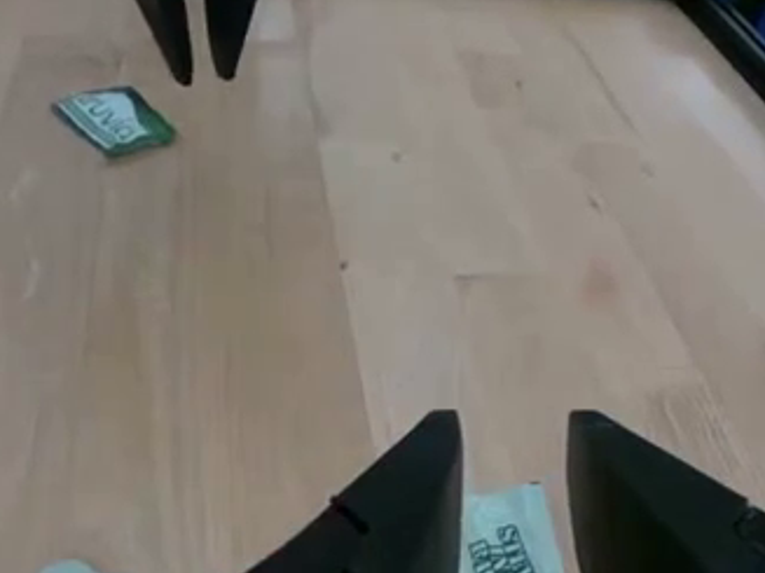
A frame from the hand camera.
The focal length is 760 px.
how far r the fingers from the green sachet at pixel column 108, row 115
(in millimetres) Around 314mm
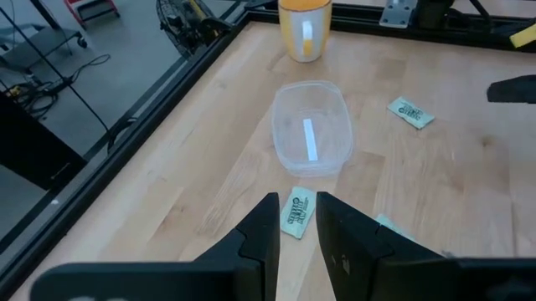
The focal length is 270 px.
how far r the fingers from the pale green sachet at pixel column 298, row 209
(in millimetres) Around 221mm
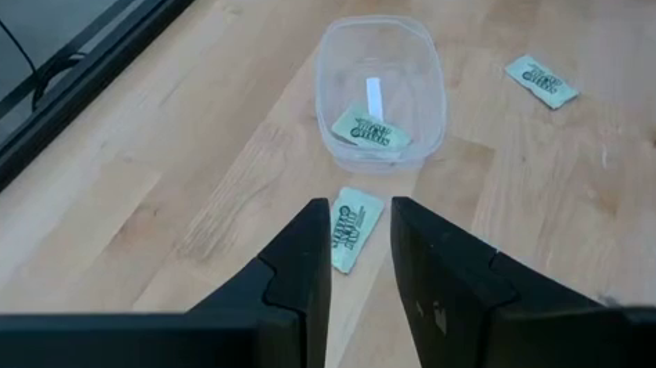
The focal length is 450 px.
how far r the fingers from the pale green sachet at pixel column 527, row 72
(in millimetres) Around 355mm
